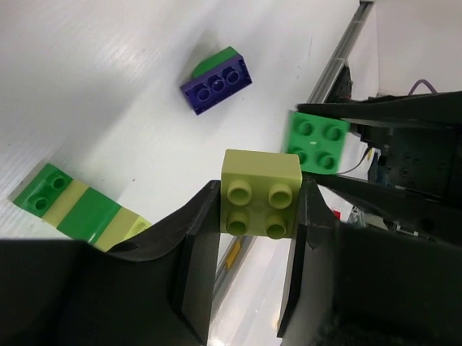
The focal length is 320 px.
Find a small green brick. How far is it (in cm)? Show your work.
Location: (38, 196)
Opposite edges: (31, 181), (54, 200)
Size in the image = √((54 - 31)² + (200 - 181)²) = 30 px
Physical size ≈ 1.8 cm
Distance from the camera = focal length · physical size / size in the image = 320 · 1.8 / 30 = 19.2 cm
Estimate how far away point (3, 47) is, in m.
0.176
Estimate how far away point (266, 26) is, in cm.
38.5
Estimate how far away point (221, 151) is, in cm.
36.4
